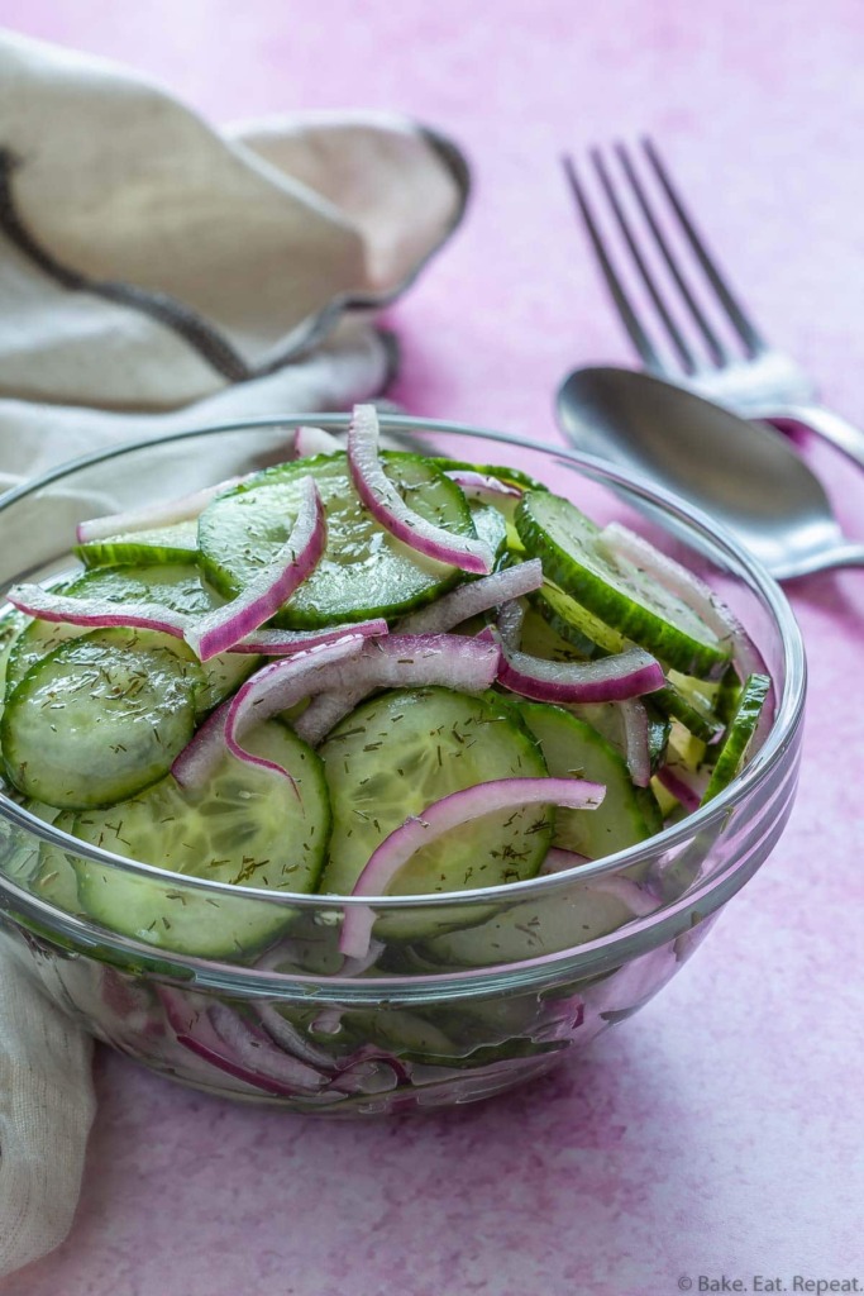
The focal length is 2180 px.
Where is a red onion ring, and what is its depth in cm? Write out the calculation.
Pixel: (443, 823)
Edge pixels: (342, 924), (583, 778)
Span in pixels = sqrt((583 - 342)**2 + (924 - 778)**2) = 282 px
Physical span ~ 4.4 cm
Depth = focal length * physical span / span in pixels = 2180 * 4.4 / 282 = 34.0 cm
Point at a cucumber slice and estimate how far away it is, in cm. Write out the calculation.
Pixel: (348, 548)
Edge pixels: (199, 538), (473, 533)
Span in pixels = sqrt((473 - 199)**2 + (538 - 533)**2) = 274 px
Physical span ~ 4.8 cm
Depth = focal length * physical span / span in pixels = 2180 * 4.8 / 274 = 38.2 cm
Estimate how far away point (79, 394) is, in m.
0.556
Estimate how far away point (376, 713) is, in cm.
35.6
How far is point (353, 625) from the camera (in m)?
0.361
